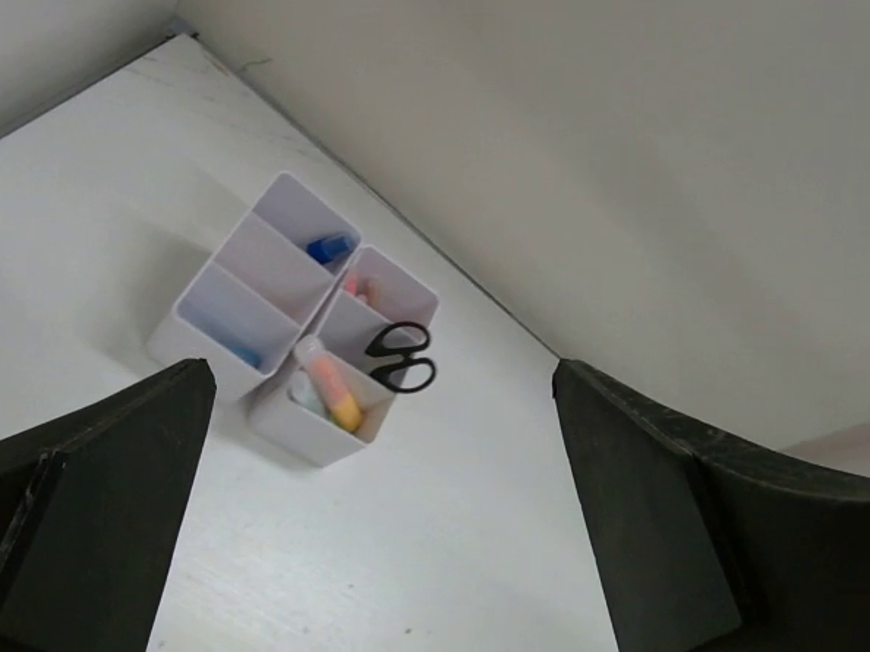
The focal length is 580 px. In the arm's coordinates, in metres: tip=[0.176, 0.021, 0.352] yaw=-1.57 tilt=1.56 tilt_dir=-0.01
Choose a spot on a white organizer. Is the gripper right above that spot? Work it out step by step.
White organizer: pixel (252, 299)
Spot straight below the gripper: (61, 596)
Offset right in the image ≈ 0.053 m
Offset up in the image ≈ 0.215 m
Image right, in the arm's axes = (cos(yaw), sin(yaw)) = (cos(-1.57), sin(-1.57)) = (0.001, -1.000)
Image up, in the arm's axes = (-sin(yaw), cos(yaw)) = (1.000, 0.001)
Move = offset right × image right + offset up × image up = 0.053 × (0.001, -1.000) + 0.215 × (1.000, 0.001) = (0.215, -0.053) m
New position = tip + move = (0.176, 0.021) + (0.215, -0.053) = (0.391, -0.032) m
Distance to move = √(0.215² + (-0.053)²) = 0.221 m
Lined up (within 0.02 m)? 0.221 ≥ 0.02, so no
